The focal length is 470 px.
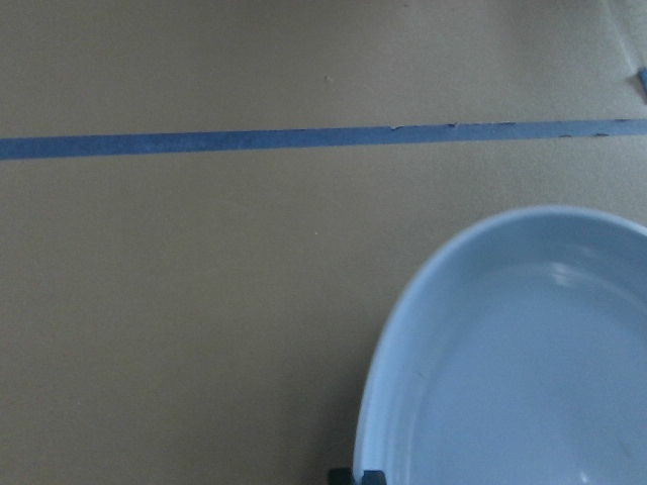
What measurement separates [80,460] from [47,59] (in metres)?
0.172

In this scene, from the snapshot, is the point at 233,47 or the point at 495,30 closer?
the point at 233,47

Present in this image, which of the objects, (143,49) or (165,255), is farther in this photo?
(143,49)

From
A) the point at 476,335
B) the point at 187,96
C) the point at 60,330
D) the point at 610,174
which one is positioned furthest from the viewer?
the point at 610,174

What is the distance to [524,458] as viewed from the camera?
0.619ft

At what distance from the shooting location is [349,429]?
185 mm

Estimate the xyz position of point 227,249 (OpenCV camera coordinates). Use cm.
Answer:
(-4.1, 0.2, 20.0)

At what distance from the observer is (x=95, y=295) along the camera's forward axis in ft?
0.600

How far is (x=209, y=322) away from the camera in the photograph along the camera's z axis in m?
0.188

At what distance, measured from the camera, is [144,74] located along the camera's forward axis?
22.1 centimetres

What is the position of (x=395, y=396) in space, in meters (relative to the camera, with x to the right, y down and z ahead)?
(0.027, 0.057, 0.178)

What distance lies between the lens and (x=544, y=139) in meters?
0.259

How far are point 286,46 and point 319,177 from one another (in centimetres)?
7.6

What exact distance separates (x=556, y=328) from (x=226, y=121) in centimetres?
17.6

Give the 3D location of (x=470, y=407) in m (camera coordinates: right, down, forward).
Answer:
(0.059, 0.065, 0.189)

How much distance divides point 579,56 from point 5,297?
0.329 meters

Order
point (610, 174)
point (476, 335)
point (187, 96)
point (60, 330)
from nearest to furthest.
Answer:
point (60, 330)
point (476, 335)
point (187, 96)
point (610, 174)

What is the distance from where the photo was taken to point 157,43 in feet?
0.747

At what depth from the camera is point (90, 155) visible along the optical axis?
0.202m

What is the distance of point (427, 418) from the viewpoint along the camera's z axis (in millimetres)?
183

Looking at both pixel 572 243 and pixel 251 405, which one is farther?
pixel 572 243

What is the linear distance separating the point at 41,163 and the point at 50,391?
9.3 cm

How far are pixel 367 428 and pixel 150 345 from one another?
0.088 metres
